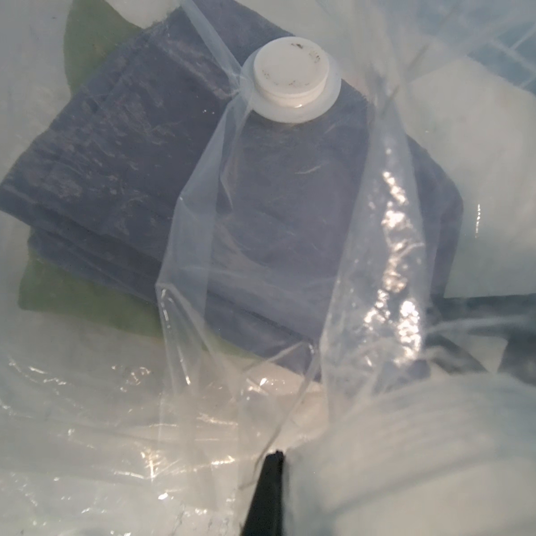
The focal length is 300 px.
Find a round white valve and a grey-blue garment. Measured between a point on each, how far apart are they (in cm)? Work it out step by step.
Round white valve: pixel (307, 95), depth ≈ 16.5 cm
Grey-blue garment: pixel (95, 183), depth ≈ 16.5 cm
Offset in the image plane ≈ 12.5 cm
Depth offset = 16.5 - 16.5 = 0.0 cm
Total distance = √(offset in the image plane² + depth offset²) = √(12.5² + 0.0²) = 12.5 cm
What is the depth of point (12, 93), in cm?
16.2
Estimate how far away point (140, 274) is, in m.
0.16
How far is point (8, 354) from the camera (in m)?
0.14
